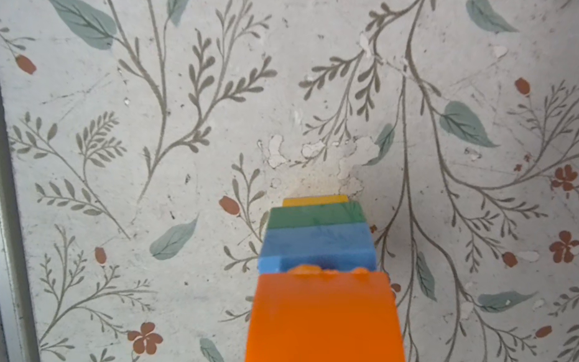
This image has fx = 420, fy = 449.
From the lens, the surface at (202, 248) is about 21.6cm away.
In this photo, of the surface at (240, 275) and the orange dome located at (324, 347), the one closer to the camera is the orange dome located at (324, 347).
The photo places the surface at (89, 302) at a depth of 22.6cm.
Comparing how far the surface at (321, 334) and the surface at (515, 236) are from the camera, the nearer is the surface at (321, 334).
From where the picture was taken, the surface at (442, 184) is about 20.2cm away.
Measured from the camera, the surface at (379, 155) is 20.0cm away.
